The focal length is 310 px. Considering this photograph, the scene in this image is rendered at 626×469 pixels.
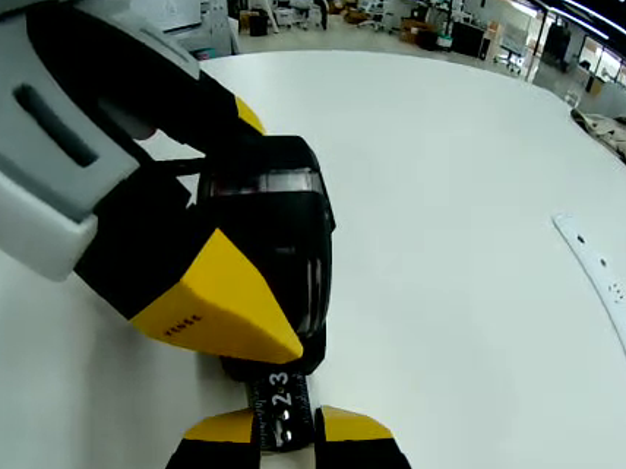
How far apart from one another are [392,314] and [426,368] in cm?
3.4

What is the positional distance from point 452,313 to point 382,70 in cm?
40.3

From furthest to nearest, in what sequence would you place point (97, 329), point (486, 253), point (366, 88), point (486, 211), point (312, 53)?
point (312, 53) > point (366, 88) > point (486, 211) > point (486, 253) > point (97, 329)

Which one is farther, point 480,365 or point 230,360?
point 480,365

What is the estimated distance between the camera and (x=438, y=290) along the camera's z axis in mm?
168

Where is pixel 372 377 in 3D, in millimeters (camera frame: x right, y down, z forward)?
(29, 67, 132)

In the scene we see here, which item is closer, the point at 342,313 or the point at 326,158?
the point at 342,313

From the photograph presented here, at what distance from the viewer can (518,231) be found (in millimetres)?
208

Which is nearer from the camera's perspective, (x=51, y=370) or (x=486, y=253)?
(x=51, y=370)

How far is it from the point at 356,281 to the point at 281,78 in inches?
12.48

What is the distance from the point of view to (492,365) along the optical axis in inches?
5.38

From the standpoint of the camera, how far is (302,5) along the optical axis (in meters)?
3.625

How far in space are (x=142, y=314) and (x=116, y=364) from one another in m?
0.101

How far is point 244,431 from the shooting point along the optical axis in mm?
80

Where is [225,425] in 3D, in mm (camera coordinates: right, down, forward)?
(-27, 61, 82)

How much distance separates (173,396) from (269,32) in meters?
4.486

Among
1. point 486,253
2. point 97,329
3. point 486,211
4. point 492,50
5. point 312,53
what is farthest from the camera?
point 492,50

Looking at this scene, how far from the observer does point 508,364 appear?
0.449 feet

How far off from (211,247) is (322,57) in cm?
48.9

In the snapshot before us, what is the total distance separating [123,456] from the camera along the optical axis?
0.094m

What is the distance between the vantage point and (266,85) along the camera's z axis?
0.352 metres

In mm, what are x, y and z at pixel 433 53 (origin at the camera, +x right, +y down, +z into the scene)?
(1623, -2431, 3382)

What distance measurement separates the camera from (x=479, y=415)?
11.9cm
